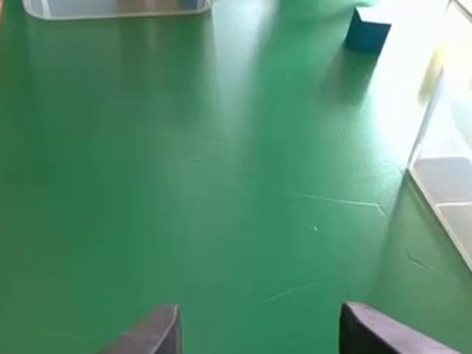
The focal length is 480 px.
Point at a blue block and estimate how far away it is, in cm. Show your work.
Position in the image: (370, 24)
Endpoints: (362, 52), (375, 8)
Span in the image = sqrt((375 - 362)**2 + (52 - 8)**2) = 46 px
Physical span ~ 4.0 cm
Distance = focal length * physical span / span in the image = 480 * 4.0 / 46 = 41.7 cm
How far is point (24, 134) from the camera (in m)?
0.33
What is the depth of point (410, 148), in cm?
37.0
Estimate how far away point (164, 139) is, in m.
0.35
